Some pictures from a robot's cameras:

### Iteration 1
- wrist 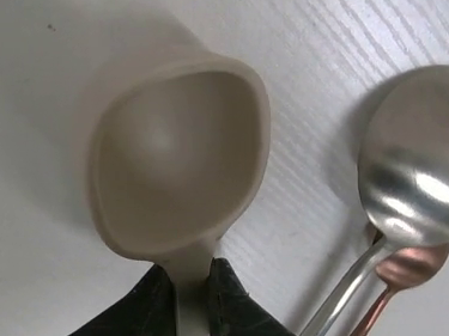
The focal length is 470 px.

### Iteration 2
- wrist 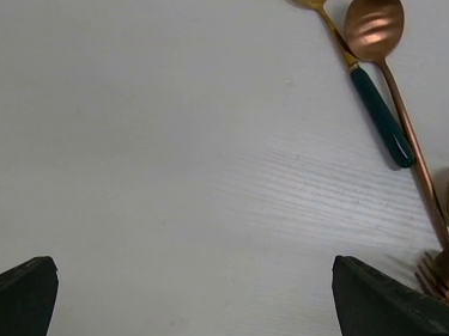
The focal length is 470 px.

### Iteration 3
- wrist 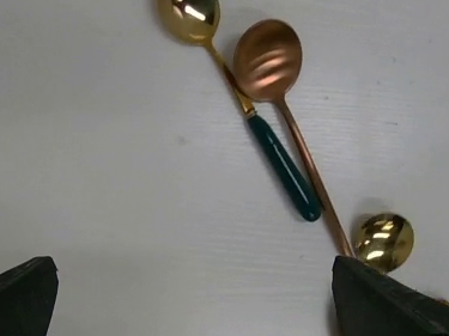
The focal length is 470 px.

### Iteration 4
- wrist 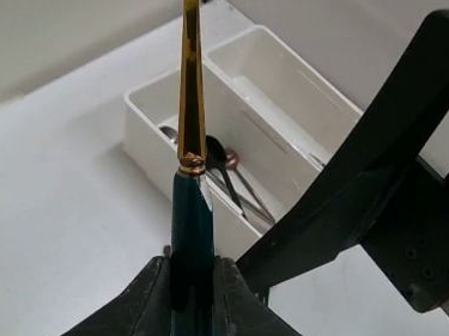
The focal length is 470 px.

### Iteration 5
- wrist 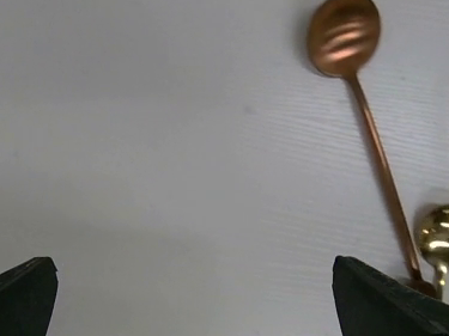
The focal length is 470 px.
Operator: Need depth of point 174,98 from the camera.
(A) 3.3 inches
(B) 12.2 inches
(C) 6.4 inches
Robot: B
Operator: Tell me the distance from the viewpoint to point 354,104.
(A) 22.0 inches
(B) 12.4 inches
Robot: B
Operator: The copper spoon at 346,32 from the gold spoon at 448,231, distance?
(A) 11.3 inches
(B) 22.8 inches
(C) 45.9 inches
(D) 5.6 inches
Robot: D
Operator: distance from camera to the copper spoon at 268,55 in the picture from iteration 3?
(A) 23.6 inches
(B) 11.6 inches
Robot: B
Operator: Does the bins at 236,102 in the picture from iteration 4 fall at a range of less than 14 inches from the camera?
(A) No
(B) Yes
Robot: A
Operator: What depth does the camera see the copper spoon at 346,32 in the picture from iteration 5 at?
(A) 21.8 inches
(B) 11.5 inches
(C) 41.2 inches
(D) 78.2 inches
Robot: B
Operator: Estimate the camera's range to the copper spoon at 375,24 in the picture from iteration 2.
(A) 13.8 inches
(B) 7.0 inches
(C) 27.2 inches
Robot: A
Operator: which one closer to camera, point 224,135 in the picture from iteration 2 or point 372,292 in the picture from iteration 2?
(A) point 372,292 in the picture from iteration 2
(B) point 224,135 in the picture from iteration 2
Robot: A
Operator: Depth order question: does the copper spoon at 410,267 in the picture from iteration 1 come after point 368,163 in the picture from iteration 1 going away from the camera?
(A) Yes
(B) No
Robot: A
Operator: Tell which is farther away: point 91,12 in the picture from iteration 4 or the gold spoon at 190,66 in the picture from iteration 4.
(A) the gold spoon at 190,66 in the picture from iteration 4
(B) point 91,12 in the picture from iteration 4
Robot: B
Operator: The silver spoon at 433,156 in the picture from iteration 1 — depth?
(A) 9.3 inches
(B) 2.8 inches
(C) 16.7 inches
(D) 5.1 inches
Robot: D
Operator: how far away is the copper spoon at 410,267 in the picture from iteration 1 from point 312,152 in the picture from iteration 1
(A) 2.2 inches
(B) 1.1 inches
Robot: A
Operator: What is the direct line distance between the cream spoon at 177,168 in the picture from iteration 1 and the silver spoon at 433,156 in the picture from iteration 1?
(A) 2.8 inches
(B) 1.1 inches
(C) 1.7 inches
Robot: A
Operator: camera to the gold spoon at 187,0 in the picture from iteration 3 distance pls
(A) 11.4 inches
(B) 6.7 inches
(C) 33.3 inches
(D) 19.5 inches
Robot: A
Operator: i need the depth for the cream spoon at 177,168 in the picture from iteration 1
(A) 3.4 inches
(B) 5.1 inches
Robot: B
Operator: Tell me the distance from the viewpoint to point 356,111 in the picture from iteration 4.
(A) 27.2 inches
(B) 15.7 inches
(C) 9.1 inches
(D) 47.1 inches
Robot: A
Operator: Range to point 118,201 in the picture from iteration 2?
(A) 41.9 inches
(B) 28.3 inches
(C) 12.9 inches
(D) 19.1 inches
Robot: C
